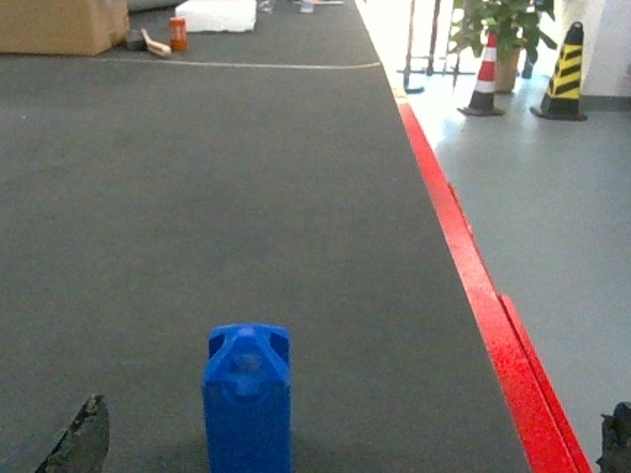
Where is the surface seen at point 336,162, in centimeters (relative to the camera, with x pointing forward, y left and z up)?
(86.0, -3.1, 10.8)

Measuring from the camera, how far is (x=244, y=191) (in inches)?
29.89

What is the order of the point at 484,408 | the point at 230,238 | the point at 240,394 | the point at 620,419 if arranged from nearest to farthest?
the point at 620,419, the point at 240,394, the point at 484,408, the point at 230,238

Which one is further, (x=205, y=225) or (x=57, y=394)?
(x=205, y=225)

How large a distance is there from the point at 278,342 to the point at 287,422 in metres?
0.05

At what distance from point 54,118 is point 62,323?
0.63 metres

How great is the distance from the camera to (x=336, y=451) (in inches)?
14.05

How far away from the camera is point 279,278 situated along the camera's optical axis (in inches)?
21.88

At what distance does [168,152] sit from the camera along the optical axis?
87.7 centimetres

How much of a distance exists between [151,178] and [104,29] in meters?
0.86

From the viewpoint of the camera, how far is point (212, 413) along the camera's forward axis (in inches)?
12.10

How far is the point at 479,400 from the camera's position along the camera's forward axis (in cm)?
40.4

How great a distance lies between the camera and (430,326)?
48.9 centimetres

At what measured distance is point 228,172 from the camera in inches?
32.12

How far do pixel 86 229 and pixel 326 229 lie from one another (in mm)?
266

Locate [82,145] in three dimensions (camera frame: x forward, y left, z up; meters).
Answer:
(0.887, 0.359, 0.141)

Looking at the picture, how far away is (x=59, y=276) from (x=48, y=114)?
22.57 inches

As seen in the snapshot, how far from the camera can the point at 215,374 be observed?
1.004 feet

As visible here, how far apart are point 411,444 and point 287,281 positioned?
0.22m

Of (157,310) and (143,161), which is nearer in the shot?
(157,310)

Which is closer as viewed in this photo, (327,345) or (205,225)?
(327,345)

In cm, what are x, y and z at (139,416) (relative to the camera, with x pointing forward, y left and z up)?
(38.2, 11.6, -12.0)

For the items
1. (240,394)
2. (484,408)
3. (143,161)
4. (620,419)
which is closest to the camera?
(620,419)
